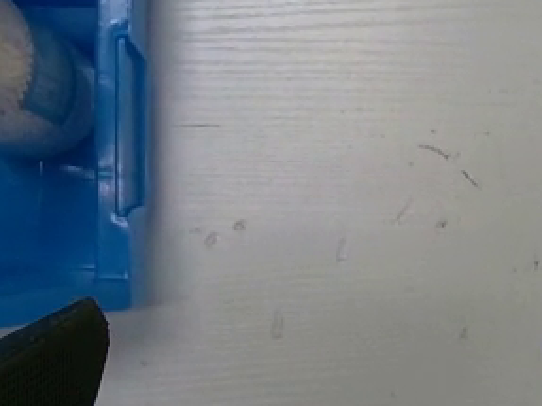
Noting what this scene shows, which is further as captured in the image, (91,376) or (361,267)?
(361,267)

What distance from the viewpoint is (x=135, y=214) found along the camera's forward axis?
318 mm

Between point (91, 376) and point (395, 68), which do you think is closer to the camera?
point (91, 376)

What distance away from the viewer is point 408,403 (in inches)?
14.15

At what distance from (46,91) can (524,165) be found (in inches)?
8.70

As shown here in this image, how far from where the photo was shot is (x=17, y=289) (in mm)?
282

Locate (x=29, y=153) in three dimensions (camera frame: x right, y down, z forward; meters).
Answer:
(-0.108, -0.022, 0.348)

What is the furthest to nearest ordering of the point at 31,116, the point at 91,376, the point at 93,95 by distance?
the point at 93,95 > the point at 31,116 > the point at 91,376

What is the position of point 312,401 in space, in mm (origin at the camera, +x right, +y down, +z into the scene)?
(21, 98, 362)

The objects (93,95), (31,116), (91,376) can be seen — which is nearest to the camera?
(91,376)

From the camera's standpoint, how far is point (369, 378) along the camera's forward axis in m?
0.361

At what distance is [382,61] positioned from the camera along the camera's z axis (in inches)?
14.29

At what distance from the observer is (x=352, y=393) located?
361 mm

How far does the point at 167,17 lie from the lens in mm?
369

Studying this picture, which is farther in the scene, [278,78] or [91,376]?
[278,78]

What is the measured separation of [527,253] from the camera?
14.06 inches

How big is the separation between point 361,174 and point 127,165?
11.3 centimetres

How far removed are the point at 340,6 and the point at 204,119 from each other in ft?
0.283

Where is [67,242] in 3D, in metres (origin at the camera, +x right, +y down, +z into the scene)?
(-0.097, 0.019, 0.367)

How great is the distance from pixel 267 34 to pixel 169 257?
118 mm

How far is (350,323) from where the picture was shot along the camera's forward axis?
0.362 metres

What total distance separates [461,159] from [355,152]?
0.053 m

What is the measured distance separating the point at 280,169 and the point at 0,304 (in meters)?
0.151
